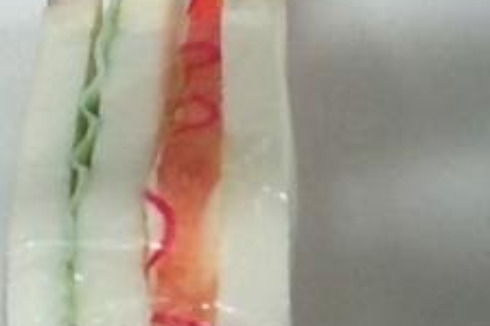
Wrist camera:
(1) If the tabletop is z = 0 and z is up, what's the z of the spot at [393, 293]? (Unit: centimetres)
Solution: 0.0 centimetres
